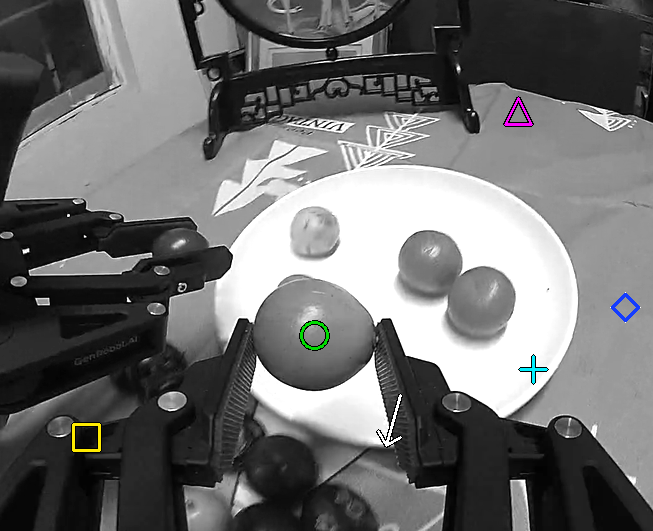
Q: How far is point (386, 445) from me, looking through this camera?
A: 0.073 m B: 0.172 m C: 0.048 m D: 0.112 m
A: B
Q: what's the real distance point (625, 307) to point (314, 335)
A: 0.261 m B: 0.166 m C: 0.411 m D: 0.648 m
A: A
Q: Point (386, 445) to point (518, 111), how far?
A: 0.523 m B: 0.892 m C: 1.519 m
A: A
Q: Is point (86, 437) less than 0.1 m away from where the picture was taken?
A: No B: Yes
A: B
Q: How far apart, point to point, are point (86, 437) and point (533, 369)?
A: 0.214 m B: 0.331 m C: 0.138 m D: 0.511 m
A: A
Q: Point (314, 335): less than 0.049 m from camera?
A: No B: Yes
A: A
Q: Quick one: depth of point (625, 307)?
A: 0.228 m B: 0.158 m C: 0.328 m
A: A
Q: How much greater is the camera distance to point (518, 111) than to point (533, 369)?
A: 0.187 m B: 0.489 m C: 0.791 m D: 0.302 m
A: D
